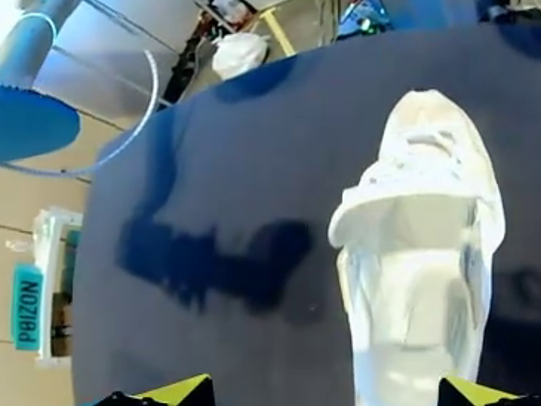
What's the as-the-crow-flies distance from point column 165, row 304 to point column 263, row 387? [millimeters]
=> 218 mm
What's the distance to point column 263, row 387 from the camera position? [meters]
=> 0.311 m
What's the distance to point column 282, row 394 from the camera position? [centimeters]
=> 29.4 cm
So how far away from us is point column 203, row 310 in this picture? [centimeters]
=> 39.9 cm
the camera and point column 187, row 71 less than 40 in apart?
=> no
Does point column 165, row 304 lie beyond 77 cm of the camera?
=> no
